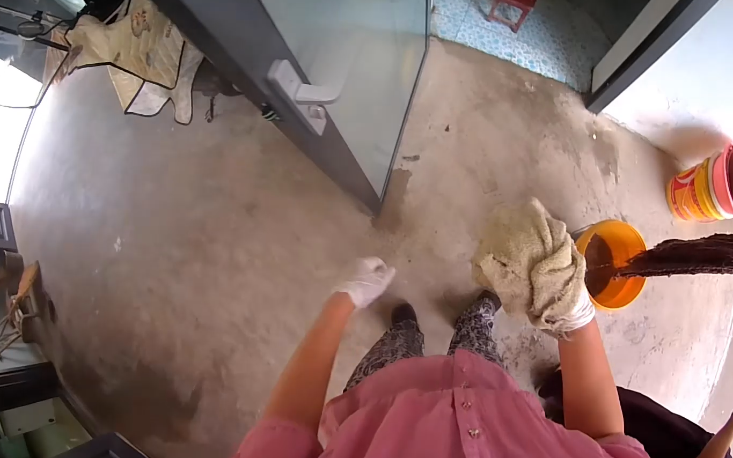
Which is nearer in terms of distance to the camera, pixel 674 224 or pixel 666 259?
pixel 666 259

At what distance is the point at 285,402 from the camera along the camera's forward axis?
34.9 centimetres

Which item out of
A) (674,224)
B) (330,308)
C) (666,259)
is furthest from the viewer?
(674,224)

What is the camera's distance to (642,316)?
1.13m

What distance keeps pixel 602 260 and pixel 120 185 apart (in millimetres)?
2487

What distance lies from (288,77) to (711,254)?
3.013 ft

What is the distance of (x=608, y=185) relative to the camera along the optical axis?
4.069 ft

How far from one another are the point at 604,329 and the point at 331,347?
142.3cm

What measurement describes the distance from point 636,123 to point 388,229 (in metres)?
1.35

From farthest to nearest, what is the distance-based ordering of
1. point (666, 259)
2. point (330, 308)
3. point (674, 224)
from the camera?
1. point (674, 224)
2. point (666, 259)
3. point (330, 308)

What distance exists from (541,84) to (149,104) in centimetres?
170.5

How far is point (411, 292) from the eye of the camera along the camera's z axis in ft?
4.26

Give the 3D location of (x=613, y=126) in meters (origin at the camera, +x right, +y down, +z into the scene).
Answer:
(1.240, -0.523, 1.273)

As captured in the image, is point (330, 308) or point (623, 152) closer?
point (330, 308)

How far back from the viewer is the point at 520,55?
1361mm

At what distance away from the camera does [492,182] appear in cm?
131.0

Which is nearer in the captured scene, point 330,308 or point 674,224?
point 330,308

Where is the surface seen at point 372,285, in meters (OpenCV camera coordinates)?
(0.008, 0.084, 0.490)

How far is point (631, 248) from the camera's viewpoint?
3.000ft

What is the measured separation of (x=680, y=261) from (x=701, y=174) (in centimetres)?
82.6

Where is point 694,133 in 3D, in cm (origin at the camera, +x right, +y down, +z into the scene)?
(154.8, -45.6, 92.5)

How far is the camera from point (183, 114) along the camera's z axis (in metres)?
1.26

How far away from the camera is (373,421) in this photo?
11.10 inches
